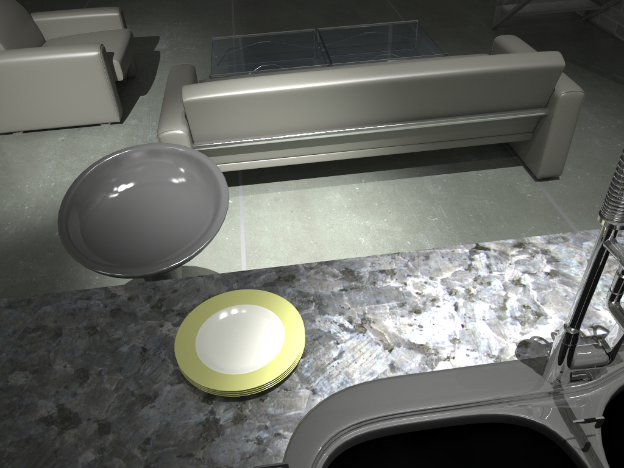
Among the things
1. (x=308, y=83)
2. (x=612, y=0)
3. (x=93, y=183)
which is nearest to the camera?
(x=93, y=183)

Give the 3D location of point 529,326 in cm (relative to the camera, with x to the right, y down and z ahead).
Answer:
(37, 16, 93)

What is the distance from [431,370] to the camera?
2.85ft

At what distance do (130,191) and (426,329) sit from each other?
1017mm

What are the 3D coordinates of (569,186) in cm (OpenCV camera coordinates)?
(140, -26, 293)

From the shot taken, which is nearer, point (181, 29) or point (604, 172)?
point (604, 172)

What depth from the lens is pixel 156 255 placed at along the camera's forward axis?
1381mm

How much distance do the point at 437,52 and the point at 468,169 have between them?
3.80ft

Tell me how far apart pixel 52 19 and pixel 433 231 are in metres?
3.22

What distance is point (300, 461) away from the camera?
76cm

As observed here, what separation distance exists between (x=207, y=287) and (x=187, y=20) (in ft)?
16.6

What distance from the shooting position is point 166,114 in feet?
8.56

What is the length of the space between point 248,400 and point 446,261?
48cm

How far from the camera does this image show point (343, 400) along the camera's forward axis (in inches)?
32.7

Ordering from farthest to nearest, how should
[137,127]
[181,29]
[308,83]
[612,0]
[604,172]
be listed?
[181,29] > [612,0] > [137,127] > [604,172] > [308,83]

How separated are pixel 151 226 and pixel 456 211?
1780 mm

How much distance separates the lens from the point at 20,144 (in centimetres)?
357

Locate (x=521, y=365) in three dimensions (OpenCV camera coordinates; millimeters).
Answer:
(335, 211, 866)

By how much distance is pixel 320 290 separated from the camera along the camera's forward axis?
102 cm

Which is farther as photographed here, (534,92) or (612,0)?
(612,0)

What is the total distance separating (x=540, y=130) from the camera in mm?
2849

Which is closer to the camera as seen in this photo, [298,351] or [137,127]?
[298,351]

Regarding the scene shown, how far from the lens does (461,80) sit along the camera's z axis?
2.53 metres
